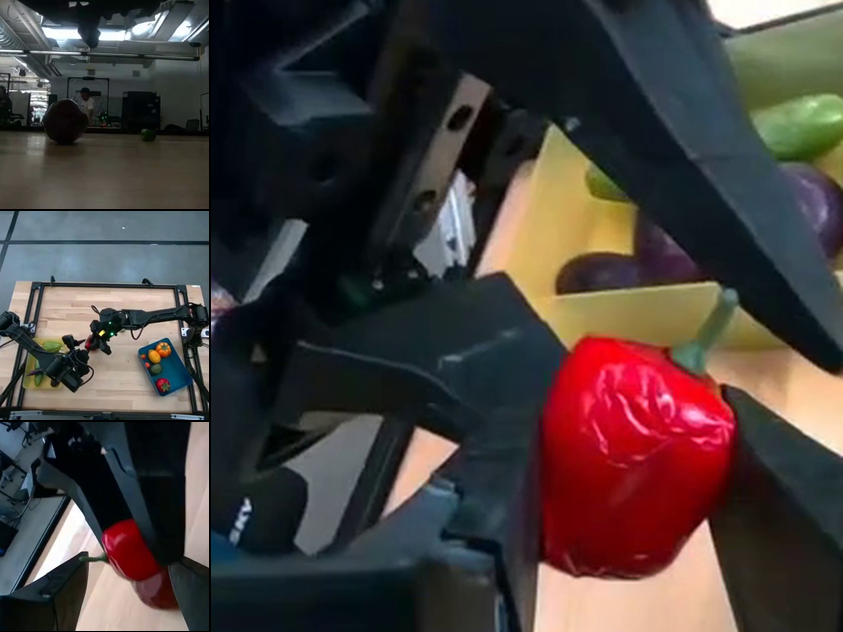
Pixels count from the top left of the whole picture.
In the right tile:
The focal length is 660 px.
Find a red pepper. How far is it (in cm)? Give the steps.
Position in the image: (633, 436)
Endpoints: (639, 343), (639, 578)
Apparent size = 578 - 343 = 235 px
True size ≈ 3.2 cm
Depth = focal length · true size / apparent size = 660 · 3.2 / 235 = 9.0 cm
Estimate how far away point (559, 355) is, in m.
0.142
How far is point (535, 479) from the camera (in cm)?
8.3
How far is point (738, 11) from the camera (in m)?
0.532
